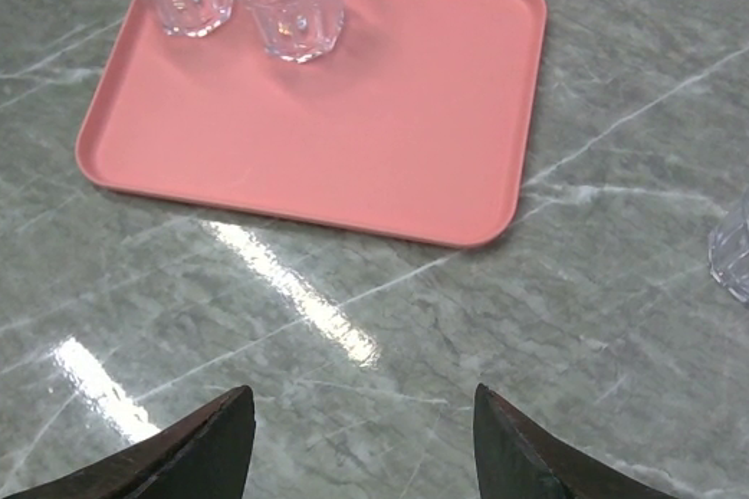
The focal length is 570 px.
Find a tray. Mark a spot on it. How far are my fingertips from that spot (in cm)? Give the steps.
Where the fingertips would meet: at (360, 402), depth ≈ 14.9 cm
Tray: at (393, 137), depth ≈ 39.2 cm
Forward = object depth - fingertip depth = 39.2 - 14.9 = 24.3 cm
Right of the fingertips ≈ 1.4 cm
Down from the fingertips ≈ -15.3 cm
Distance = sqrt(forward^2 + right^2 + down^2) = sqrt(24.3^2 + 1.4^2 + (-15.3)^2) = 28.7 cm
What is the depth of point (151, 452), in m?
0.099
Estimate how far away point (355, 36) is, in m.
0.417
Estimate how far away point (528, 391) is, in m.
0.344
